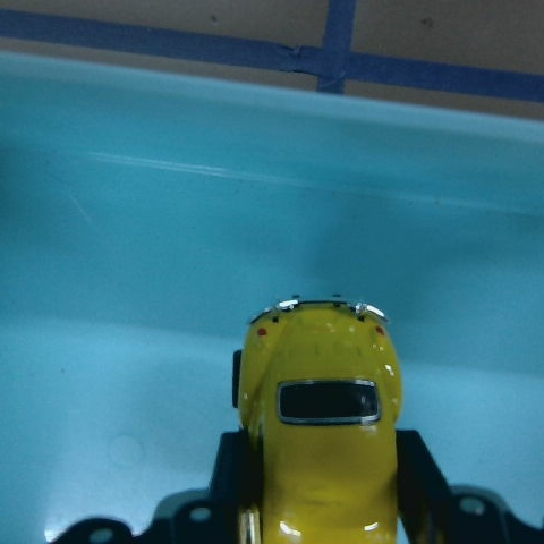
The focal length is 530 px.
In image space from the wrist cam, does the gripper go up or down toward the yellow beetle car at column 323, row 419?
up
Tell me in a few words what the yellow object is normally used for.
Playing with or displaying
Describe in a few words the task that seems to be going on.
Gripping a toy car in a bin
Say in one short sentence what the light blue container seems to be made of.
The light blue container seems to be made of plastic.
